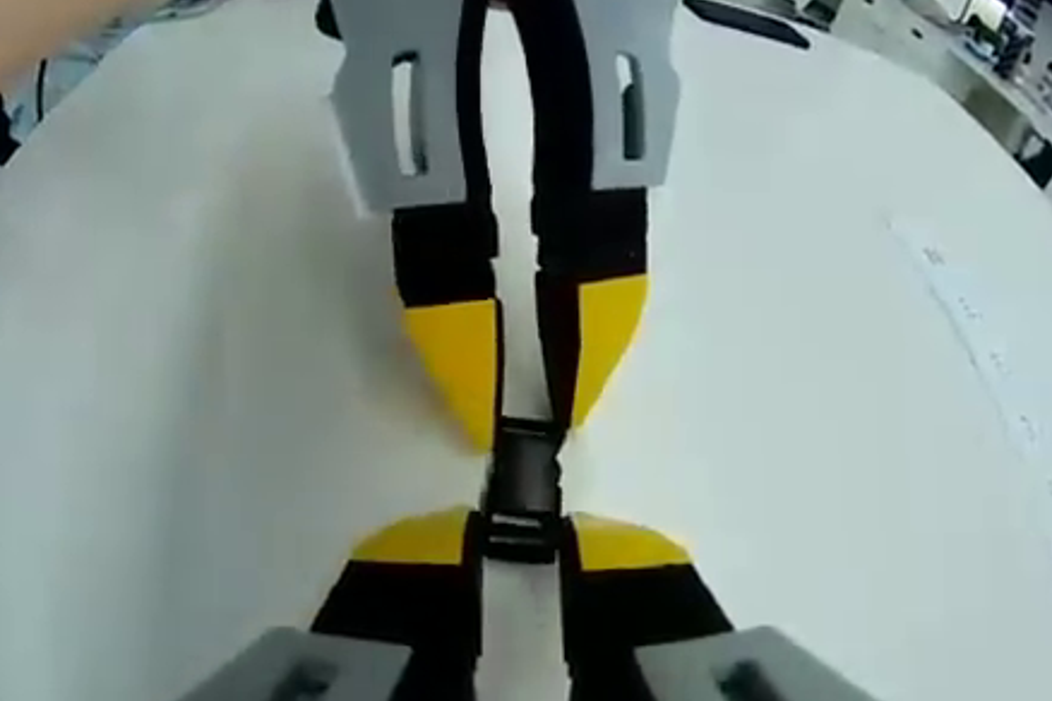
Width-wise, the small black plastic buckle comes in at 2 centimetres.
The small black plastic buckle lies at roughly 13 centimetres from the camera.
